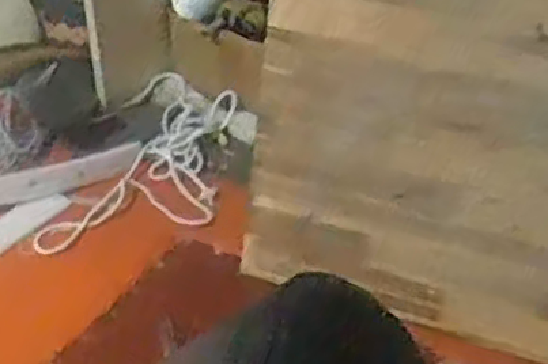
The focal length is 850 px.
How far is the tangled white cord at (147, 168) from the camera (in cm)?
123.8
